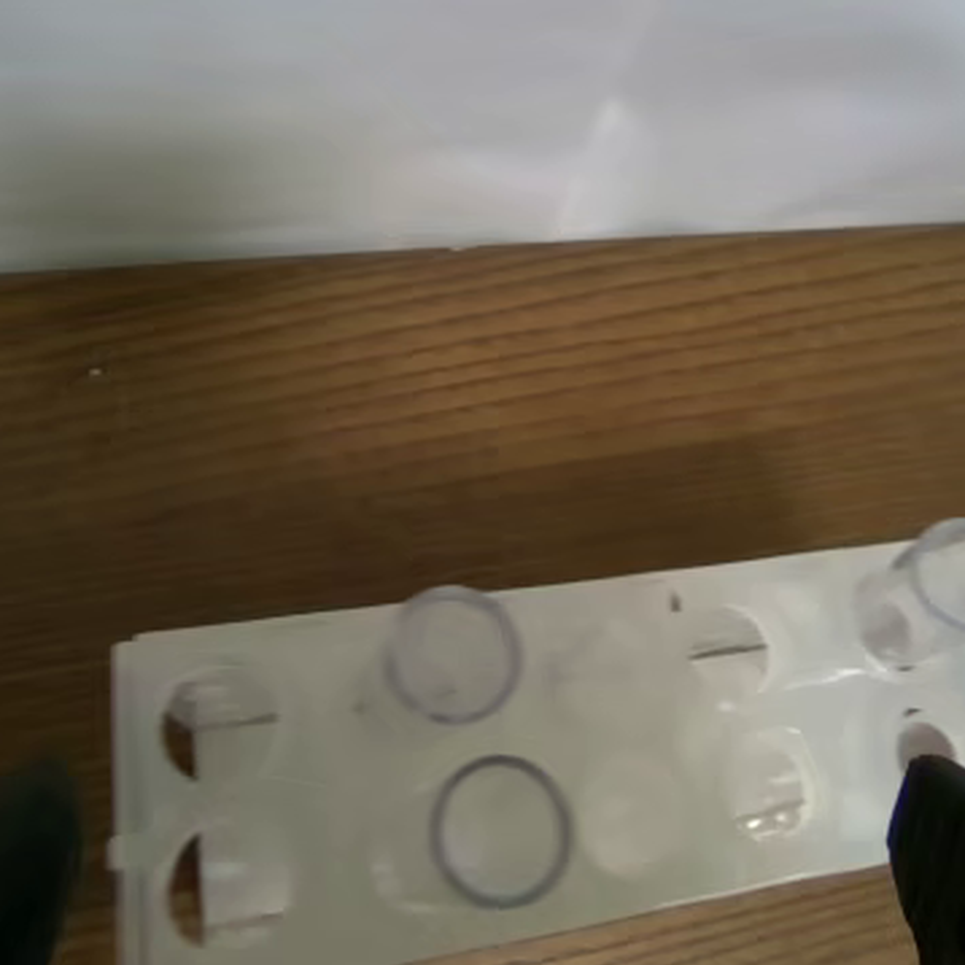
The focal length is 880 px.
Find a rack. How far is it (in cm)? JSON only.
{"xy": [640, 734], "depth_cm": 14.6}
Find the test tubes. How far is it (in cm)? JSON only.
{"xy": [451, 656], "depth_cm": 14.4}
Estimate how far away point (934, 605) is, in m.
0.159
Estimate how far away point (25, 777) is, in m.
0.088
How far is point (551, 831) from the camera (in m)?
0.140
